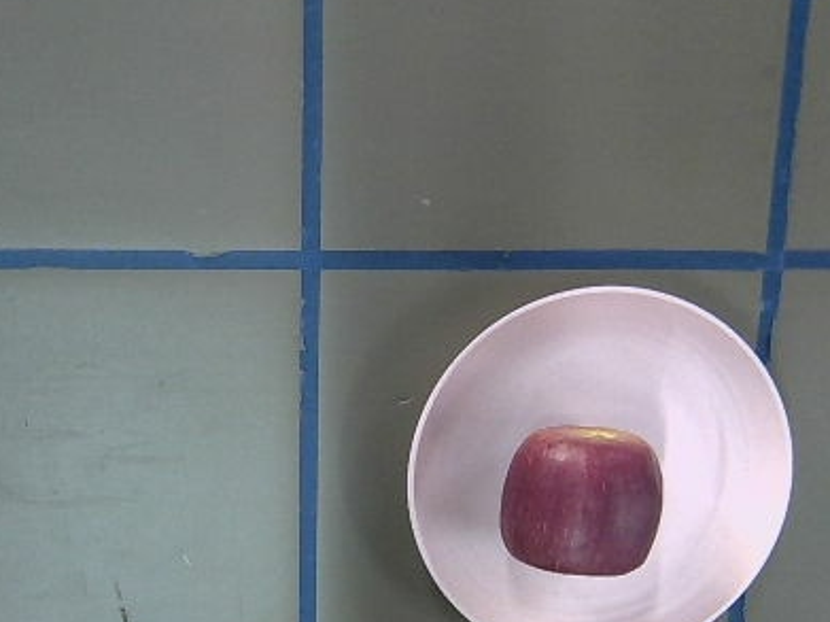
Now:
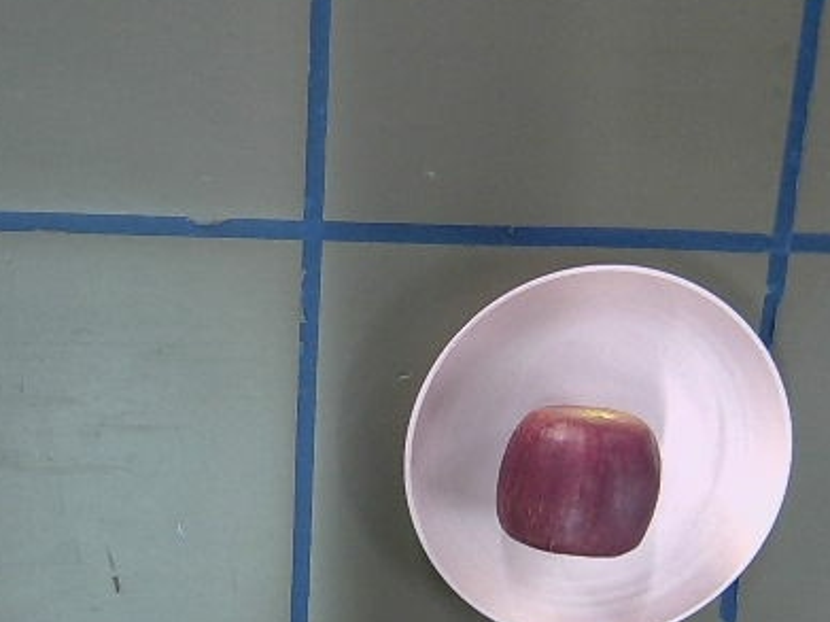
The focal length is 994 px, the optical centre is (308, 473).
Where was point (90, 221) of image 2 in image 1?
[90, 257]
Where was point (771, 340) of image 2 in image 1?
[768, 357]
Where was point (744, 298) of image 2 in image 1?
[739, 315]
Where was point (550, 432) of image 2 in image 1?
[552, 452]
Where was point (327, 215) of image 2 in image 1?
[325, 244]
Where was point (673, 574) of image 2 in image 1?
[679, 591]
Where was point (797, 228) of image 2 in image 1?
[789, 245]
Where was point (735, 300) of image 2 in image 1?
[731, 318]
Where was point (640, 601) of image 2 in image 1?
[646, 619]
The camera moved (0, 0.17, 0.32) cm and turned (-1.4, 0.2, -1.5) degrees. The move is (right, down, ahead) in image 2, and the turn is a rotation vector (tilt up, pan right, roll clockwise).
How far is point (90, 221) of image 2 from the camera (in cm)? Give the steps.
Same point in image 1: (90, 257)
Lens distortion: small
With the camera's turn undone = (90, 257) rotated by (1.4, -0.2, 1.5) degrees = (91, 226)
Shift in y = 226 - 221 = 5 px, too small to triangulate
Depth: about 49.3 cm
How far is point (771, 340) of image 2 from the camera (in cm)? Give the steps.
Same point in image 1: (768, 357)
Lens distortion: small
With the camera's turn undone = (768, 357) rotated by (1.4, -0.2, 1.5) degrees = (768, 345)
Shift in y = 345 - 340 = 5 px, too small to triangulate
Depth: about 51.0 cm
